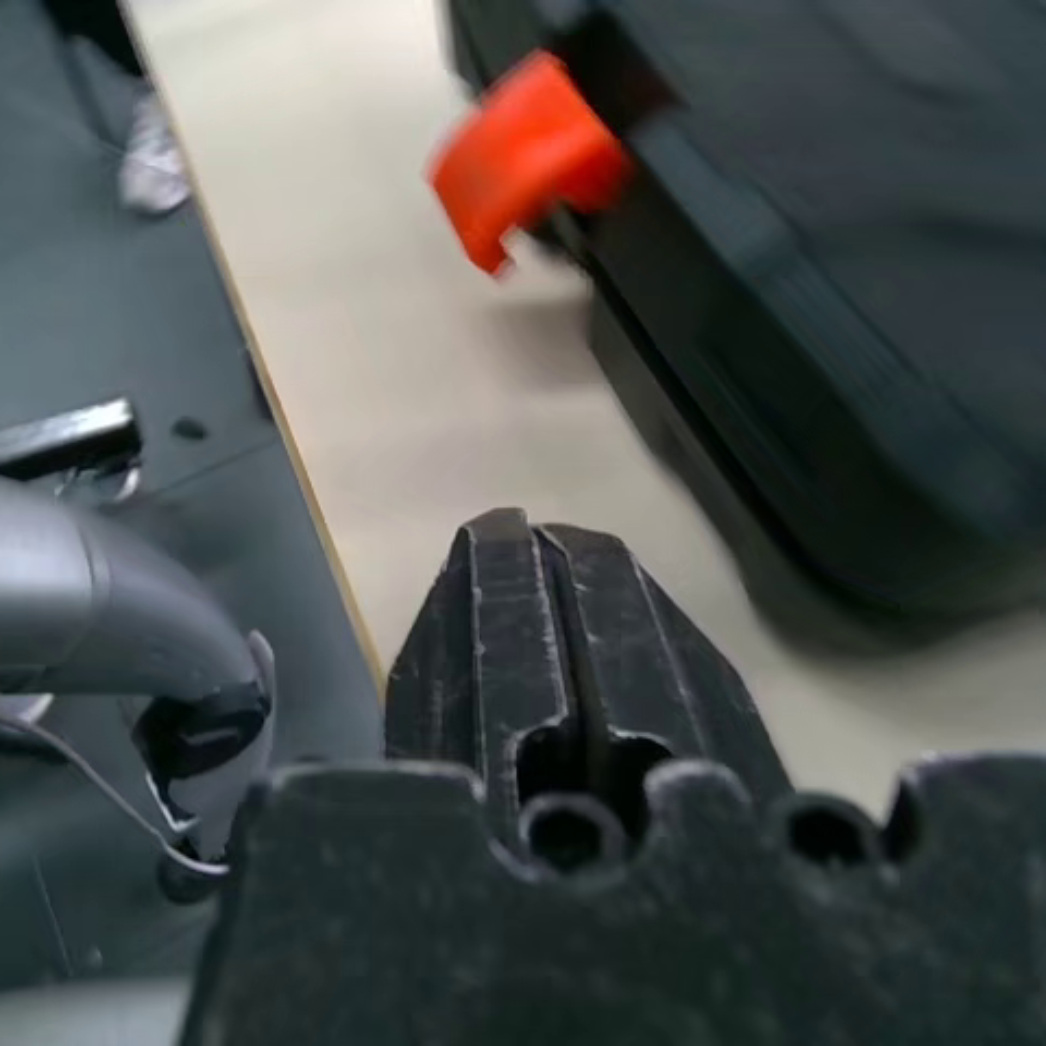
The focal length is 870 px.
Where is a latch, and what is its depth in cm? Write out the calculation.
Position in the image: (526, 153)
Opposite edges: (450, 218), (594, 112)
Apparent size = √((594 - 450)² + (218 - 112)²) = 179 px
Physical size ≈ 3.6 cm
Depth = focal length · physical size / apparent size = 870 · 3.6 / 179 = 17.5 cm
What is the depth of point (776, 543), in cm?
17.8
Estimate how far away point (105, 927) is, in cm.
82.8
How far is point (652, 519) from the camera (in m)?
0.191
